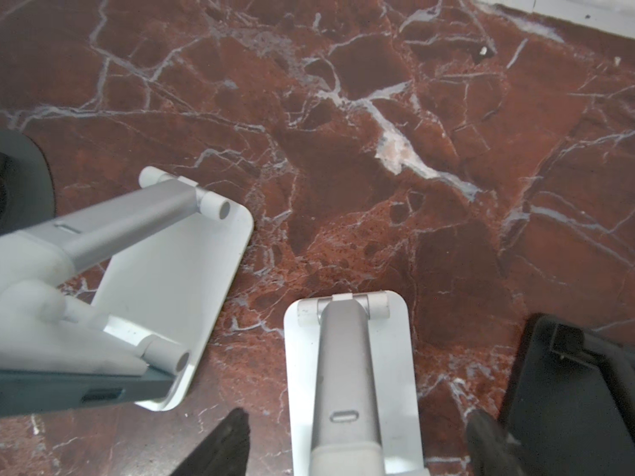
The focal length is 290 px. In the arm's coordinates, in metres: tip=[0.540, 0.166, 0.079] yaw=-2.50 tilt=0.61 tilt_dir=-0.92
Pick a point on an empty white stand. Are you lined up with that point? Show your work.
Empty white stand: at (355, 353)
Spot straight below the gripper: (357, 422)
Gap right in the picture ≈ -0.001 m
Gap up in the picture ≈ 0.018 m
Picture right, in the arm's axes = (cos(yaw), sin(yaw)) = (cos(-2.50), sin(-2.50)) = (-0.801, -0.598)
Picture up, in the arm's axes = (-sin(yaw), cos(yaw)) = (0.598, -0.801)
Move = gap right × picture right + gap up × picture up = -0.001 × (-0.801, -0.598) + 0.018 × (0.598, -0.801) = (0.012, -0.014) m
New position = tip + move = (0.540, 0.166) + (0.012, -0.014) = (0.552, 0.152) m
Distance to move = √(0.012² + (-0.014)²) = 0.018 m
Lined up (within 0.02 m)? 0.018 < 0.02, so yes
